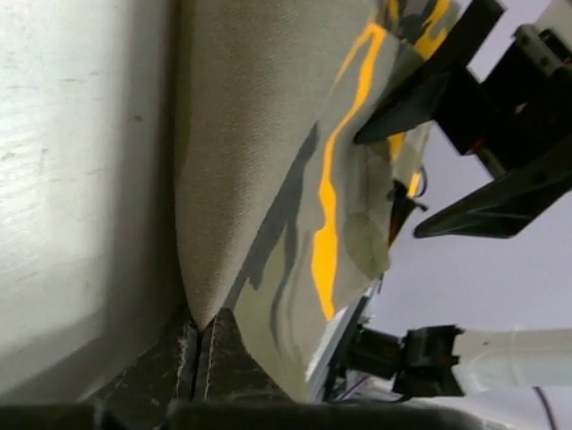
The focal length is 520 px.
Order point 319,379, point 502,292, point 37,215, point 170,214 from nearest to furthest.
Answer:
point 37,215 → point 170,214 → point 319,379 → point 502,292

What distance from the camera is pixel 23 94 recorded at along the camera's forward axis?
0.09 m

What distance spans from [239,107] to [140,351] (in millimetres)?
78

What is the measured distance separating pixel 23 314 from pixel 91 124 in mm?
43

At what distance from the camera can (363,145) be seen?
38.8 cm

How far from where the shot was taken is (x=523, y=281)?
91.1 cm

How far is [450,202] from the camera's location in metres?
0.91

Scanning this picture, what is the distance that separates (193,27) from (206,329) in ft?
0.24

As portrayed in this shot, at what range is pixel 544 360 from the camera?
1.932 feet

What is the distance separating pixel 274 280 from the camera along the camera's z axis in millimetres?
241

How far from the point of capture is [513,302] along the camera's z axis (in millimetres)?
927

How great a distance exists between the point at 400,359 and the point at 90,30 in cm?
64.7

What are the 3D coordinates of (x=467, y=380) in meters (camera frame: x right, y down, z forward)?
(0.217, 0.200, 0.634)

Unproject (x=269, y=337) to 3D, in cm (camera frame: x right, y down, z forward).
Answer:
(-0.8, 5.9, 24.7)

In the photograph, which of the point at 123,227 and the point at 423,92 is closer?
the point at 123,227

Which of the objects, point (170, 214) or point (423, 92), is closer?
point (170, 214)

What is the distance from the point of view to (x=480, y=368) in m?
0.62

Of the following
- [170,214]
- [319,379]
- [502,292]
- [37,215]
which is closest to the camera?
[37,215]

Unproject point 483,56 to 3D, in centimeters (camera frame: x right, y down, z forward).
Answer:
(29.0, -23.4, 82.8)

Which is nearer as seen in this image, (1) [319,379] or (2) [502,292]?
(1) [319,379]

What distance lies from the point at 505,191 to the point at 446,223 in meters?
0.04

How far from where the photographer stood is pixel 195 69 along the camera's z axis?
0.416 ft

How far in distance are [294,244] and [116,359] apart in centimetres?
13.4
